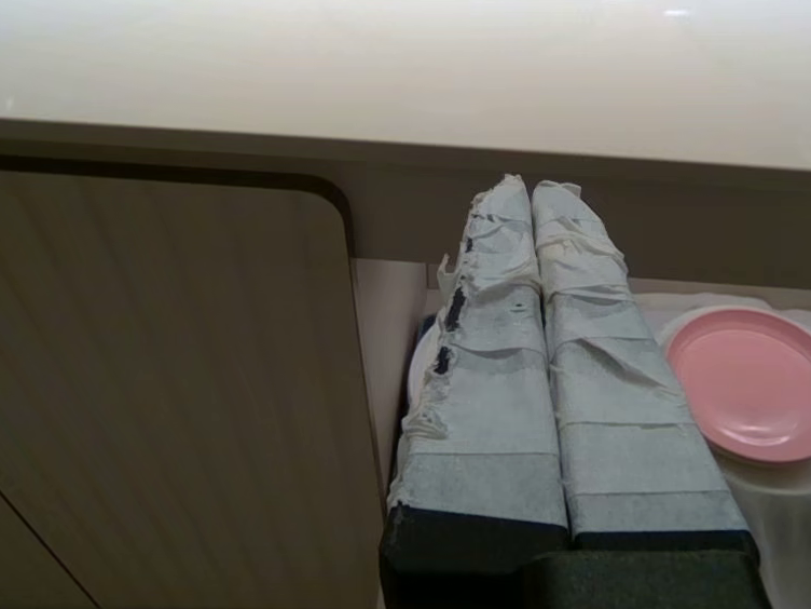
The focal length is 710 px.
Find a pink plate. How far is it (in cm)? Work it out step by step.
Location: (759, 373)
Edges: (731, 308), (796, 460)
Size in pixels = sqrt((796 - 731)^2 + (460 - 308)^2) = 165 px
Actual size: about 19.3 cm
Distance = focal length * actual size / size in pixels = 710 * 19.3 / 165 = 83.0 cm
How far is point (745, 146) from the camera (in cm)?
42.4
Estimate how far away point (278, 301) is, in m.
0.508
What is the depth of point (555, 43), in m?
0.514
